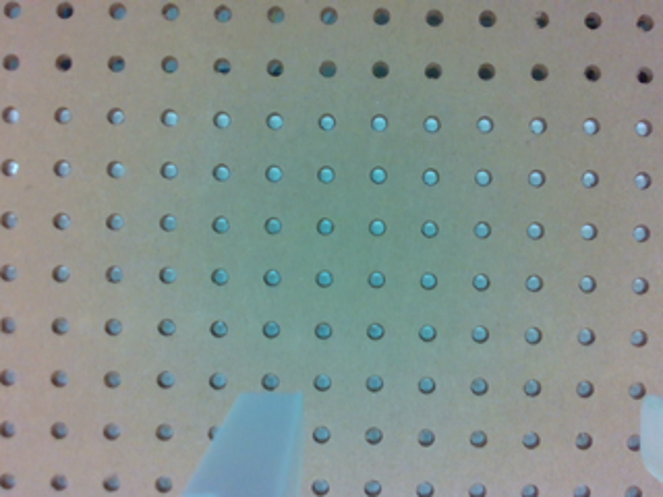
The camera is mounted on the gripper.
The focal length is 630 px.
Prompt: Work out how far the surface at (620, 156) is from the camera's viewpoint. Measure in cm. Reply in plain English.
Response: The depth of the surface at (620, 156) is 30.8 cm.

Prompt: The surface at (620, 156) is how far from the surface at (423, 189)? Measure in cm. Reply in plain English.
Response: Between the surface at (423, 189) and the surface at (620, 156), the distance is 9.6 cm.

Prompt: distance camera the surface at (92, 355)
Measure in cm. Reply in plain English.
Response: From the lens, the surface at (92, 355) is about 31.1 cm away.

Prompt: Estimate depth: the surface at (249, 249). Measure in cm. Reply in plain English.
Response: The range from the camera to the surface at (249, 249) is 30.9 cm.

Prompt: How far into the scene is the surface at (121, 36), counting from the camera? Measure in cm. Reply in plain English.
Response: In this image, the depth of the surface at (121, 36) is roughly 30.8 cm.

